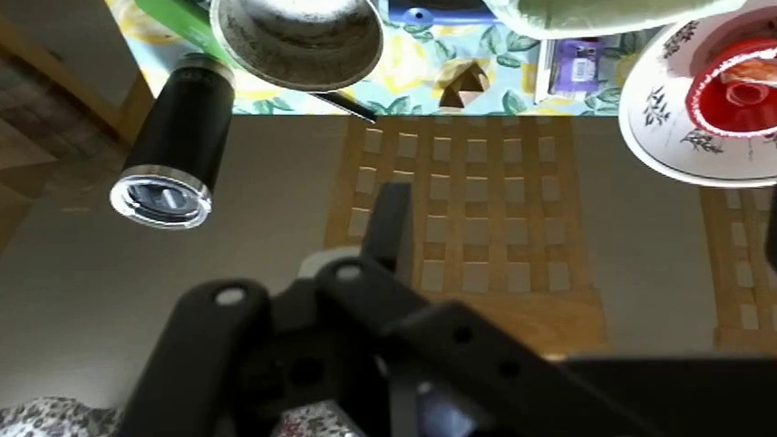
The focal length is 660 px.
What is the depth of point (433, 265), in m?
0.936
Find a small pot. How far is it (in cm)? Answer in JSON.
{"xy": [298, 14], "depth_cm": 69.1}
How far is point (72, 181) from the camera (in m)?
1.424
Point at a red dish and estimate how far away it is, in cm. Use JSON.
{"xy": [738, 110], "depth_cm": 74.2}
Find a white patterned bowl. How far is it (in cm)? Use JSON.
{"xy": [657, 145], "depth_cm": 77.6}
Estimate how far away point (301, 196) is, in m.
1.607
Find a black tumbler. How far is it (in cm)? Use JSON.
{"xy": [179, 136], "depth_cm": 66.4}
